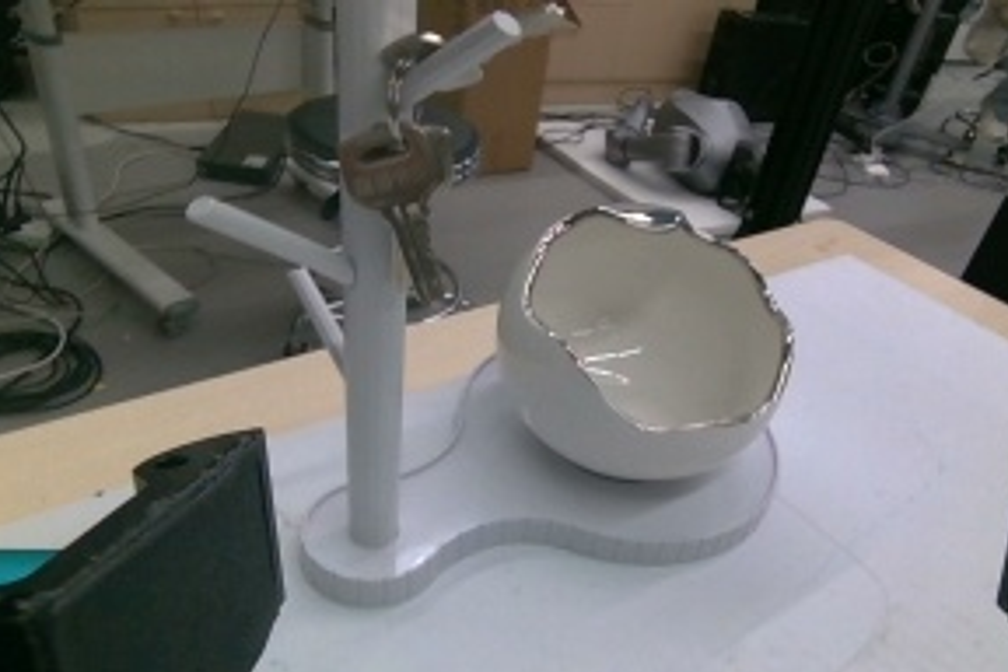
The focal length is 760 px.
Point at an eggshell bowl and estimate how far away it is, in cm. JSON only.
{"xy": [642, 327], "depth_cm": 39.5}
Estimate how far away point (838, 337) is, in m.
0.541
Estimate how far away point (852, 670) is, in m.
0.315
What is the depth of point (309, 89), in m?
1.729
